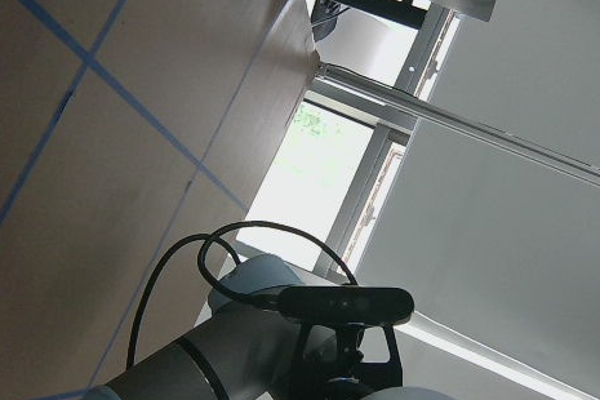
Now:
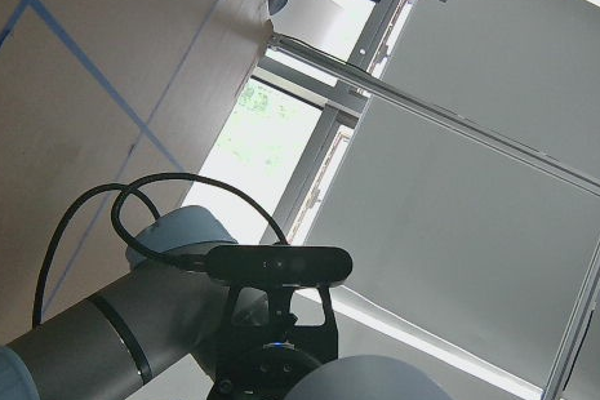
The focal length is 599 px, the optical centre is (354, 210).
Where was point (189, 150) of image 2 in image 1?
[243, 181]
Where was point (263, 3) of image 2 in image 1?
[309, 35]
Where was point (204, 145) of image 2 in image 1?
[257, 174]
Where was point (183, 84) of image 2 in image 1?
[235, 120]
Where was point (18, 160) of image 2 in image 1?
[84, 206]
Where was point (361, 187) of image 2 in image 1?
[415, 204]
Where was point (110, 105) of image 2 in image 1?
[166, 147]
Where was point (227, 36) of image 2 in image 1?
[275, 71]
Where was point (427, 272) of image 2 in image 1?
[485, 288]
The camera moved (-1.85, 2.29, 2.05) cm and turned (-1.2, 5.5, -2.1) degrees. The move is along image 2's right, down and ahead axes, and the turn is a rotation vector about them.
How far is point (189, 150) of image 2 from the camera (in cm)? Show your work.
Match in image 1: (243, 181)
Lens distortion: small
Corrected for the turn = (243, 181) rotated by (1.2, -5.5, 2.1) degrees = (183, 162)
Disparity in y = 162 − 150 = 12 px
Pixels from centre = 162 − 210 = -48 px
Depth = (focal length × move down − pixels from centre × move ahead) ÷ disparity = (599 × 2.29 − (-48) × 2.05) ÷ 12 = (1371.71 − (-98.4)) ÷ 12 = 1470.11 ÷ 12 = 122.5 cm
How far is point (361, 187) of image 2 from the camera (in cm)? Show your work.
Match in image 1: (415, 204)
Lens distortion: small
Corrected for the turn = (415, 204) rotated by (1.2, -5.5, 2.1) degrees = (358, 193)
Disparity in y = 193 − 187 = 6 px, too small to triangulate
Depth ≈ 246.5 cm
